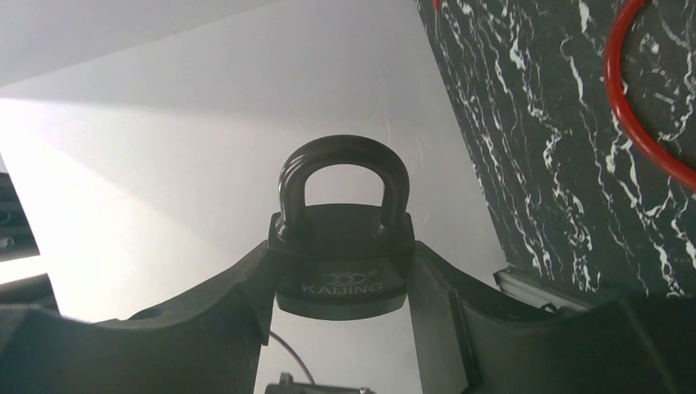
[INFO] estimated 3D distance, the surface at 386,210 to the surface at 231,297: 6.4 cm.
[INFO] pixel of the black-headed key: Black-headed key not found.
[INFO] pixel of the shackle: 343,176
